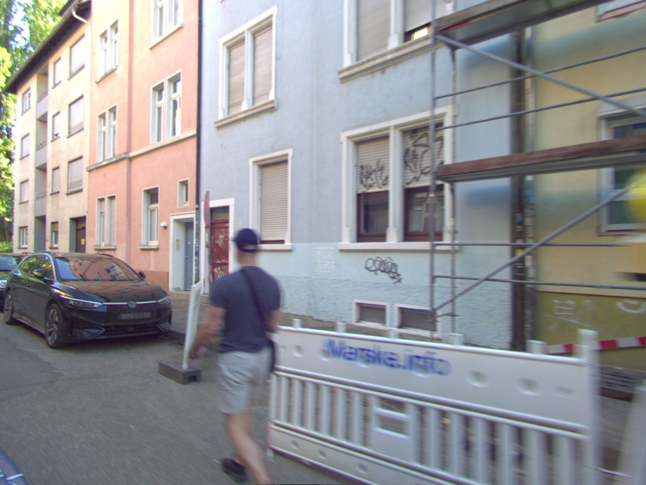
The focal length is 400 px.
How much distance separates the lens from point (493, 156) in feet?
17.2

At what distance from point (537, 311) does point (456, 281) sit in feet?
3.81

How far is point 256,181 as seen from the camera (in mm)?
9861

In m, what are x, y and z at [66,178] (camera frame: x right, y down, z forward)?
(-12.54, -3.06, 19.02)

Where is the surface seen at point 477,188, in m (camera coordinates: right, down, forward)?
(2.33, -0.80, 6.22)

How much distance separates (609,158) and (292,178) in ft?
18.8

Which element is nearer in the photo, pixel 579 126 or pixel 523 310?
pixel 579 126

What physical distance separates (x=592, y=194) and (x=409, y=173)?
2687 millimetres

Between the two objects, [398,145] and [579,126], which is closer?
[579,126]

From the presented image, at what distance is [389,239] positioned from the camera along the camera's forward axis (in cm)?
724

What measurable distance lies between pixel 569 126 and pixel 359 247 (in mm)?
3646

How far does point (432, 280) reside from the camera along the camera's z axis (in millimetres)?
6647

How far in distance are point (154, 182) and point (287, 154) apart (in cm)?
619

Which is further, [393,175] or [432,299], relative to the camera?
[393,175]

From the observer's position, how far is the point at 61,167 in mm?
19485

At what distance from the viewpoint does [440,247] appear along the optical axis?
21.6 ft

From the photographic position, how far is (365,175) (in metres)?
7.76

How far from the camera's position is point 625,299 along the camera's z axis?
17.1ft

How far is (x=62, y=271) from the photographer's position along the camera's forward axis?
680 cm

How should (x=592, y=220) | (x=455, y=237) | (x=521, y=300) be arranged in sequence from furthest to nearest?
(x=455, y=237) → (x=521, y=300) → (x=592, y=220)

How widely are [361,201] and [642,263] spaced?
433 centimetres

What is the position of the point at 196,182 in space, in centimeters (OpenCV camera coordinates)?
(-368, -169, 1151)

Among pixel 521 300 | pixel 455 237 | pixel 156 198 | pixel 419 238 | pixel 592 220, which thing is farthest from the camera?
pixel 156 198
